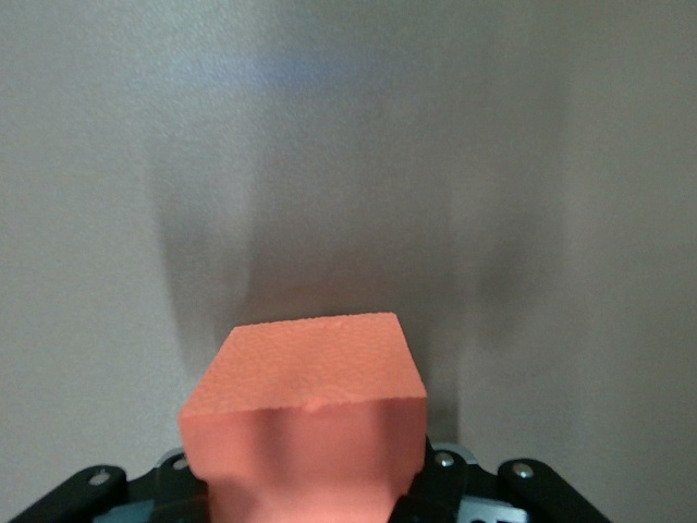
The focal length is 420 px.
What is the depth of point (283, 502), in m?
0.099
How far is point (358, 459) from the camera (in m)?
0.097
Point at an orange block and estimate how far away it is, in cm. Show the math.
Position in the image: (303, 418)
Edges: (179, 417), (425, 417)
Size in the image = 425 - 179 = 246 px
Actual size ≈ 5.6 cm
Distance = focal length · actual size / size in the image = 420 · 5.6 / 246 = 9.6 cm
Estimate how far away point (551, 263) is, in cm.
16.2
